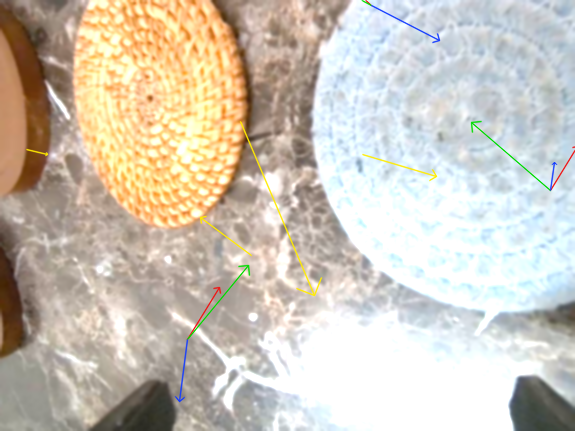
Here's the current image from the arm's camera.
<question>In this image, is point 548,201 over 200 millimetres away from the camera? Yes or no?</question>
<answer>no</answer>
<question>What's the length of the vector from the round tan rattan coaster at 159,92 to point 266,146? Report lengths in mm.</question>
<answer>57</answer>
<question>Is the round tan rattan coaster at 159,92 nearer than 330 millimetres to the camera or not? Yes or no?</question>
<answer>yes</answer>
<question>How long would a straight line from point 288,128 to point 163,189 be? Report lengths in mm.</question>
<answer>71</answer>
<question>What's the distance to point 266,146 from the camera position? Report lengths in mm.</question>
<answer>143</answer>
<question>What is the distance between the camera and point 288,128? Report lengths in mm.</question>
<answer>136</answer>
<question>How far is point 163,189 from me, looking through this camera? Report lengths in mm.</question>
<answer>174</answer>
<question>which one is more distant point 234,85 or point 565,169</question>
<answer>point 234,85</answer>
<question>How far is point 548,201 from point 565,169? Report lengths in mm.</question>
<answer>9</answer>
